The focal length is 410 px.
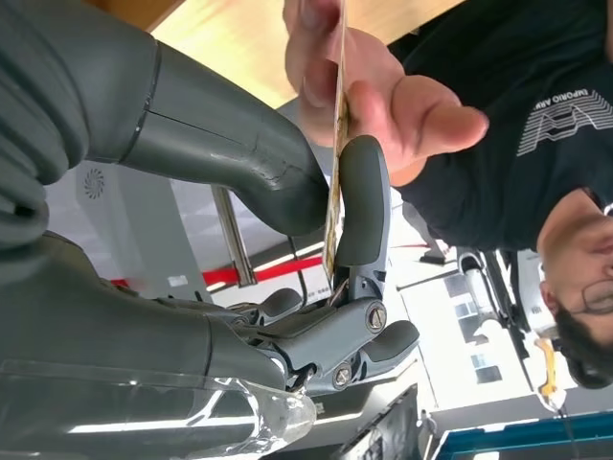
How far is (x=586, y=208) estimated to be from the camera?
63.0 centimetres

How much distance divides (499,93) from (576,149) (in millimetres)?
156

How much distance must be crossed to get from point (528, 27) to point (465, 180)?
0.258 meters

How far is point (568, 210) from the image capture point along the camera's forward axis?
2.101 feet

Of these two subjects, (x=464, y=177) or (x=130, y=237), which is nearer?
(x=464, y=177)

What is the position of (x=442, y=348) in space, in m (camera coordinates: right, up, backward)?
(1.715, -1.494, -5.084)

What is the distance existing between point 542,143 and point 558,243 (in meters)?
0.165

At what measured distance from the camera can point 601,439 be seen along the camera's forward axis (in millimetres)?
2869

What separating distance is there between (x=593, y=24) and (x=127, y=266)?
123.8cm

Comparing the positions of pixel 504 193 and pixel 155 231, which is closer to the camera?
pixel 504 193

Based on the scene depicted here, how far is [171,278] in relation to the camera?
1241 millimetres

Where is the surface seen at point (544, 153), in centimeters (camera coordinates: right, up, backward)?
(38.8, 12.4, -64.6)

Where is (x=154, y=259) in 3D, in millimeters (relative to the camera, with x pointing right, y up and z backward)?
(-442, -86, -1237)

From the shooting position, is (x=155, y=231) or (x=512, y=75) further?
(x=155, y=231)

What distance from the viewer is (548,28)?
63.3 cm

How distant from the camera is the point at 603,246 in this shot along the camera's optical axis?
0.563 meters

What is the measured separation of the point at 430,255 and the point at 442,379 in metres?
2.231

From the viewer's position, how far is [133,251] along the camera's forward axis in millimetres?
1225

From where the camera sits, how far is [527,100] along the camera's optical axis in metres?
0.644

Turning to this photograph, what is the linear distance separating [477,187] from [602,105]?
0.242 m

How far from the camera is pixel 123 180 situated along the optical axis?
1.267 m
